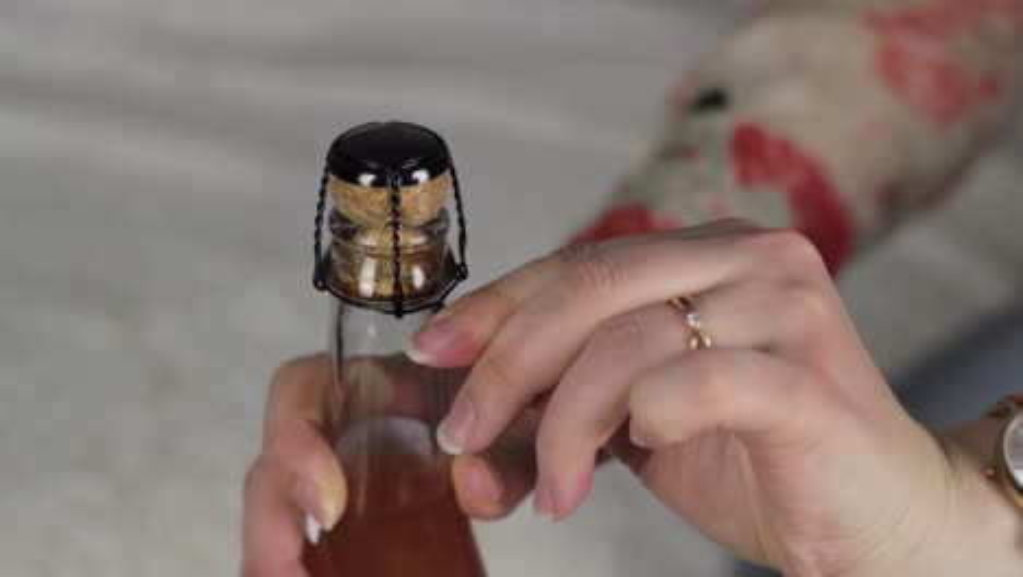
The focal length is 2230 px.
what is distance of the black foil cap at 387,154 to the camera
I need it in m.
0.557 metres
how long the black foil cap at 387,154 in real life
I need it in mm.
30 millimetres
